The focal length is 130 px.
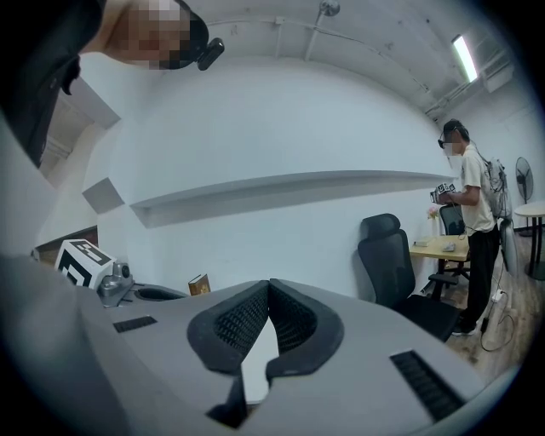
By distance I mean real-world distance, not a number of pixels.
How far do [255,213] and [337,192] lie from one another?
2.001 ft

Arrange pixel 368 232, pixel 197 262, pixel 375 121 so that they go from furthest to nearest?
1. pixel 375 121
2. pixel 368 232
3. pixel 197 262

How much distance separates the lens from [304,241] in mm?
814

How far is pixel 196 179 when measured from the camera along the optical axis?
0.620m

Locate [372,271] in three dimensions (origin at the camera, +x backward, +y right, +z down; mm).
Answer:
(-706, 680, 378)

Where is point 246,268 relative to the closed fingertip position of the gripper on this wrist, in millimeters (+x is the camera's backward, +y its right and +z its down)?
(-649, -153, 276)

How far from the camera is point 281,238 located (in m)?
0.800

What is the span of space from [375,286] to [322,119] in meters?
1.228

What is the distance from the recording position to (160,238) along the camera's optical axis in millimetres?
708

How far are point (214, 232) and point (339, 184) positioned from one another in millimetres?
943

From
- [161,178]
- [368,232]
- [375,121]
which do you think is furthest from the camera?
[375,121]

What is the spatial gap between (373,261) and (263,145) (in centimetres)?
104.2

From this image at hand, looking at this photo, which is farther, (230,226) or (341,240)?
(341,240)

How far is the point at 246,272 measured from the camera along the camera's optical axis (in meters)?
0.752

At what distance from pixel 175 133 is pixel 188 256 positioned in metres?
0.812

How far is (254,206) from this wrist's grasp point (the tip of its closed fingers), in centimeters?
71.4

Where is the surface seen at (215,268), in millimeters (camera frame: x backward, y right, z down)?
(-733, -359, 332)

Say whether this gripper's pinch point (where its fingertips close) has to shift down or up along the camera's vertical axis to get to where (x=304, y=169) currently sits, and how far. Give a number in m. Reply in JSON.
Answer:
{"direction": "up", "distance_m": 0.313}

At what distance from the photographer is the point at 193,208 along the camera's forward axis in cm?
75.8

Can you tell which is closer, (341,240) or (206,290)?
(206,290)

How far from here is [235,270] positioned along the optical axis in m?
0.747

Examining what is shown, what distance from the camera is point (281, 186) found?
0.838 meters

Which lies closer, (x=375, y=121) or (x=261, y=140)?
(x=261, y=140)

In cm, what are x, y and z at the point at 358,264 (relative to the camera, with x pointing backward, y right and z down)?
(-84.3, 66.1, 37.3)

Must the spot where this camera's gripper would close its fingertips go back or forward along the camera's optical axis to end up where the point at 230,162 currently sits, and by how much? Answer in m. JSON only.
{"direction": "forward", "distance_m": 0.545}

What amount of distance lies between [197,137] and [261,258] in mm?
843

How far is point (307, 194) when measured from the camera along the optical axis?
85.4cm
